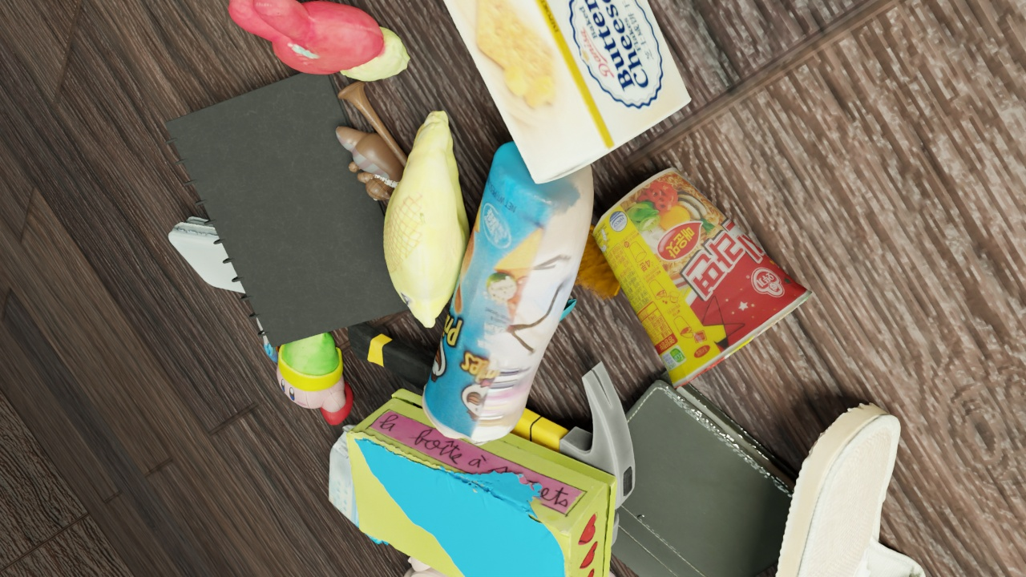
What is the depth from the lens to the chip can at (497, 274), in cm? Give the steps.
Opposite edges: (549, 181), (472, 442)
True size across the view ≈ 19.0 cm
Apparent size = √((549 − 472)² + (442 − 181)²) = 272 px
Focal length ≈ 740 px
Depth = focal length × true size ÷ apparent size = 740 × 19.0 ÷ 272 = 51.7 cm
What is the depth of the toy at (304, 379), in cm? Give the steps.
Opposite edges: (307, 337), (331, 425)
True size across the view ≈ 10.3 cm
Apparent size = √((331 − 307)² + (425 − 337)²) = 91 px
Depth = focal length × true size ÷ apparent size = 740 × 10.3 ÷ 91 = 83.8 cm
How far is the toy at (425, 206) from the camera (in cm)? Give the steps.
Opposite edges: (447, 114), (402, 298)
True size across the view ≈ 13.9 cm
Apparent size = √((447 − 402)² + (298 − 114)²) = 189 px
Depth = focal length × true size ÷ apparent size = 740 × 13.9 ÷ 189 = 54.4 cm
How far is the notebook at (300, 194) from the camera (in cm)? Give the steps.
Opposite edges: (245, 93), (337, 329)
True size across the view ≈ 23.6 cm
Apparent size = √((337 − 245)² + (329 − 93)²) = 253 px
Depth = focal length × true size ÷ apparent size = 740 × 23.6 ÷ 253 = 69.0 cm
